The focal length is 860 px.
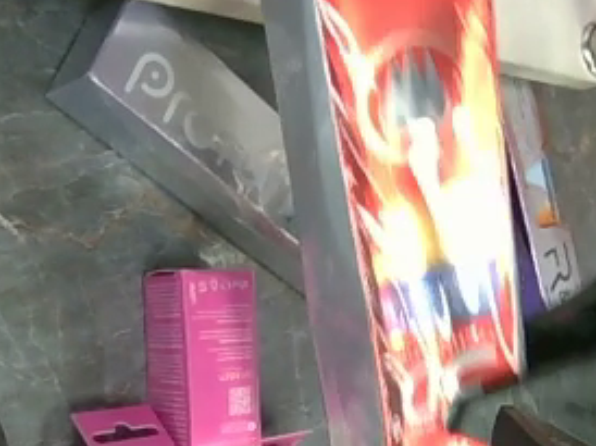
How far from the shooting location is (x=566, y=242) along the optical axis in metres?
0.520

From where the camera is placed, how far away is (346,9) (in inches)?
9.58

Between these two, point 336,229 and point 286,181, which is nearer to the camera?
point 336,229

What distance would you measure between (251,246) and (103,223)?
2.81 inches

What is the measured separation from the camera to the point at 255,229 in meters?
0.371

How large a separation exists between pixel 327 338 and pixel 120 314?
11.2 cm

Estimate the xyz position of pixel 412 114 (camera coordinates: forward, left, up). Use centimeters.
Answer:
(25.6, -3.3, 3.1)

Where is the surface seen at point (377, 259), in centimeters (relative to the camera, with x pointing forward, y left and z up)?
(25.3, -2.3, -1.1)

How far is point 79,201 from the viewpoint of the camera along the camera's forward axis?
1.125ft

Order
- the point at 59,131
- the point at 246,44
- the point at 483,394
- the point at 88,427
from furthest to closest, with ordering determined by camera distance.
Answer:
the point at 246,44
the point at 59,131
the point at 88,427
the point at 483,394

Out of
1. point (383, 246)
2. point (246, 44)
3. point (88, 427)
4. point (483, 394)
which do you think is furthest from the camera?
point (246, 44)

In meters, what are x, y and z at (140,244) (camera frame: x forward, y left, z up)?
(0.360, 0.067, -0.010)

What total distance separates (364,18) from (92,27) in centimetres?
13.0

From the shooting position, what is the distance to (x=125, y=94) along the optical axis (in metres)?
0.319

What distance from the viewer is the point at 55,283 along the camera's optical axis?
0.331 meters

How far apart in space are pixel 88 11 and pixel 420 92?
6.50 inches

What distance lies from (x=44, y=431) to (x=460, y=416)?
15.9 centimetres

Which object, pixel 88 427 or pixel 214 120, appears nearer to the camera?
pixel 88 427

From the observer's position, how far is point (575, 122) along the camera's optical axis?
62.1 centimetres

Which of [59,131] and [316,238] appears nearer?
[316,238]

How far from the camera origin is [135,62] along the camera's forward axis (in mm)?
324

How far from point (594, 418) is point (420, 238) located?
0.284ft

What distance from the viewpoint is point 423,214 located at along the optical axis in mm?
260
